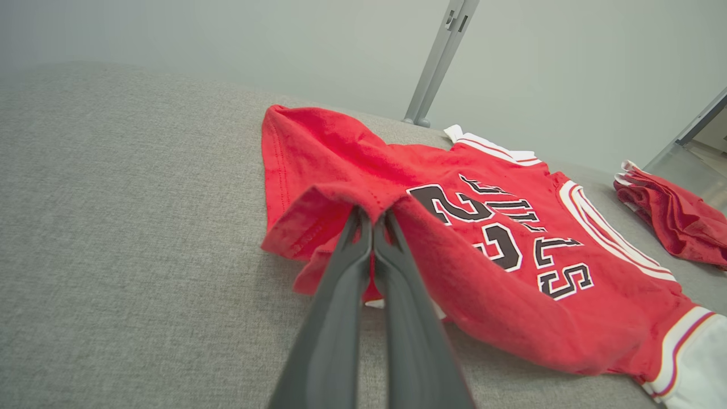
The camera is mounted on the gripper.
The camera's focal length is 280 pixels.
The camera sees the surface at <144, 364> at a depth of 124 mm.
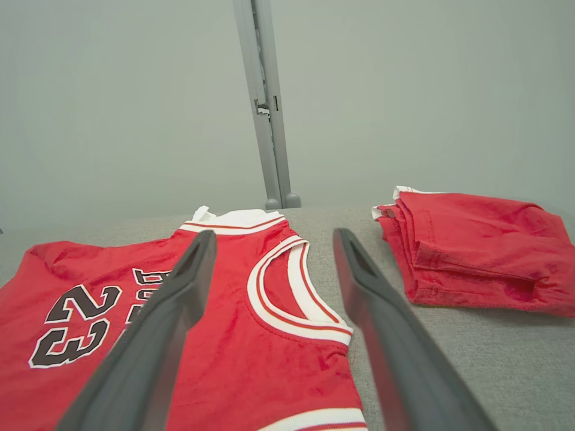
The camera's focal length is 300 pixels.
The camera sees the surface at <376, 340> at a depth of 74 mm.
